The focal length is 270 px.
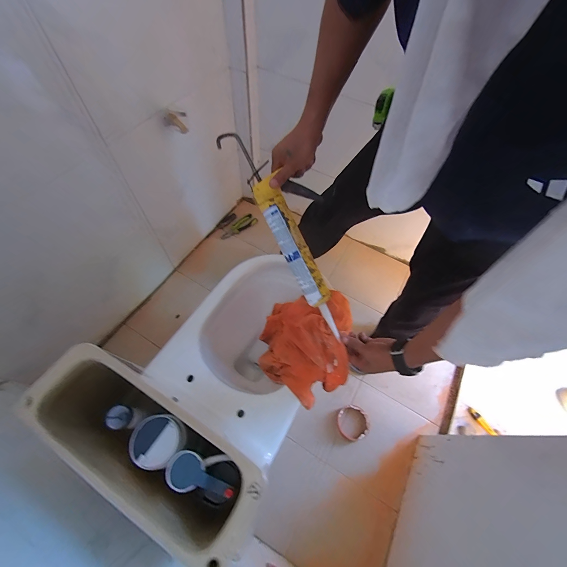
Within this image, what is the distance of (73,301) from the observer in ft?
2.860

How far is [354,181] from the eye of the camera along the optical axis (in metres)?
0.632

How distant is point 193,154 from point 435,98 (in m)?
1.031

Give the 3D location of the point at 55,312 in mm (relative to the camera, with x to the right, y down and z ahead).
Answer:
(-704, 89, 831)

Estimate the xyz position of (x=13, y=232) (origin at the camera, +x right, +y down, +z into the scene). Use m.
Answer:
(-0.673, -0.127, 0.670)

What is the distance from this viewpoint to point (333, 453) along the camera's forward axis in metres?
0.910

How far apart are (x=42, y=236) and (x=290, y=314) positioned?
0.699m

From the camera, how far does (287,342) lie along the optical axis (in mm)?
668

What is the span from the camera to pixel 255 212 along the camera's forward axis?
1.396 m

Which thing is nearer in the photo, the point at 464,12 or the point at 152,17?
the point at 464,12

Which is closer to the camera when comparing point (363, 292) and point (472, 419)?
point (472, 419)

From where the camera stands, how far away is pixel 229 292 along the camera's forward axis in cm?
75.0

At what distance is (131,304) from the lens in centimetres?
110.7

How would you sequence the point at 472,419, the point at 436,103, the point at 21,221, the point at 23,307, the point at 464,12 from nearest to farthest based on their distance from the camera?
the point at 464,12 < the point at 436,103 < the point at 21,221 < the point at 23,307 < the point at 472,419

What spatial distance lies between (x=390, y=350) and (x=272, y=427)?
0.980ft

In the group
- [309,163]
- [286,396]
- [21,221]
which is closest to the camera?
[309,163]

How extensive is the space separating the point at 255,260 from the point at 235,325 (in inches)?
8.04

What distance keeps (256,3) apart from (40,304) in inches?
42.56

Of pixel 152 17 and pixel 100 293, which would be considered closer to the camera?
pixel 152 17

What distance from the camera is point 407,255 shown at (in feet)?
4.336

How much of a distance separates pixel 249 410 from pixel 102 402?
0.289 meters

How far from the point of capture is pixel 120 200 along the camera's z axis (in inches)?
34.25

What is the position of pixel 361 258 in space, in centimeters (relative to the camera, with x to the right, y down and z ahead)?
(38.7, -12.4, 133.7)
